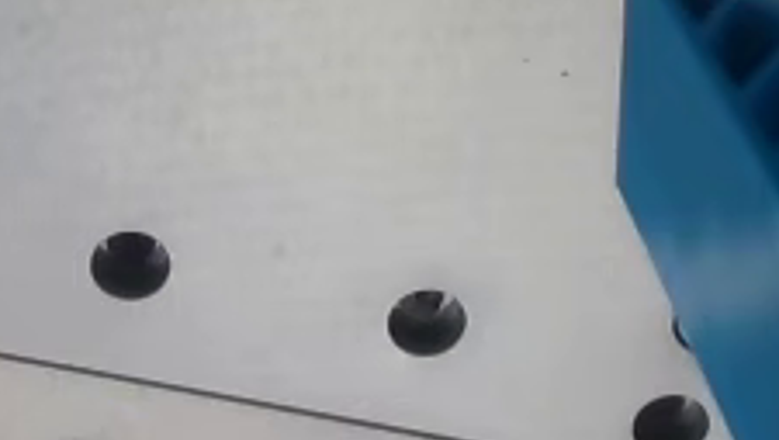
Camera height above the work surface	40.9 cm.
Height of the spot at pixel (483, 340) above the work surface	0.0 cm.
